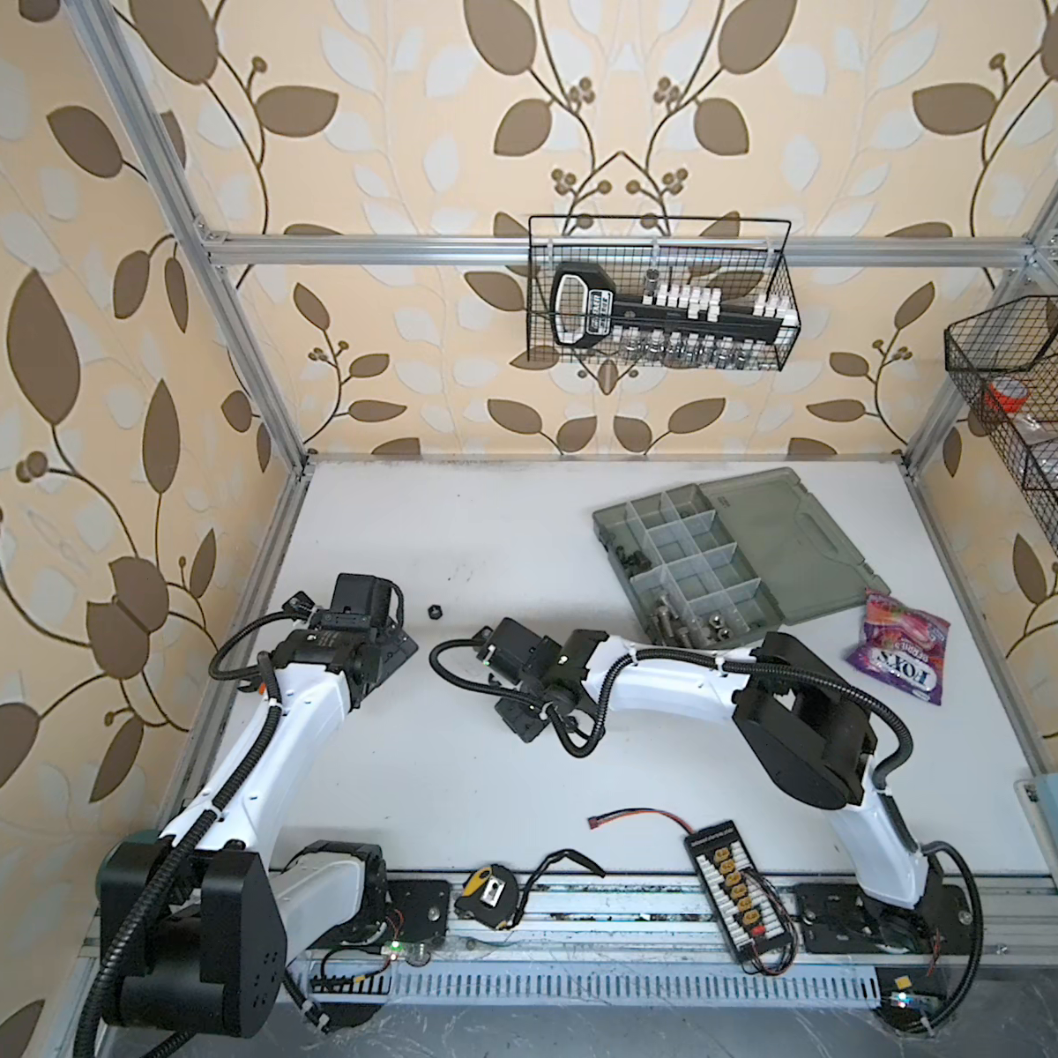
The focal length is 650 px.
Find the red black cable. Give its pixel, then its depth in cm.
(601, 817), 82.6 cm
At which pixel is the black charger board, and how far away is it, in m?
(726, 866), 0.771 m
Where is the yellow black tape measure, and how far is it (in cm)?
(490, 885), 74.9 cm
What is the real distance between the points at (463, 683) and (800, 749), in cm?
35.4
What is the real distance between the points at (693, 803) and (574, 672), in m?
0.318
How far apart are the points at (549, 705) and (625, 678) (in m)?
0.095
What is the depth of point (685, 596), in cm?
96.8
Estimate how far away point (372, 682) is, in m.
0.627
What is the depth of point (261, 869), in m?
0.413
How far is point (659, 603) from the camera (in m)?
1.014
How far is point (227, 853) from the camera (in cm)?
42.0
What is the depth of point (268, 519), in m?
1.203
